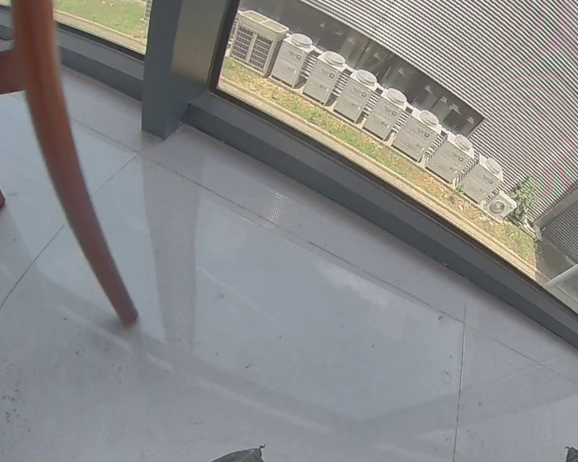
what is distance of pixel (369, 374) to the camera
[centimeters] 51 cm
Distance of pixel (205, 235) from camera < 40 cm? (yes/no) No
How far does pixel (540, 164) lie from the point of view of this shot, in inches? 22 in
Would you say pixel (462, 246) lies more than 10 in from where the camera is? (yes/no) Yes
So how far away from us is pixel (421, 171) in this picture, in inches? 27 in
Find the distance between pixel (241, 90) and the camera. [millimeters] 753 mm
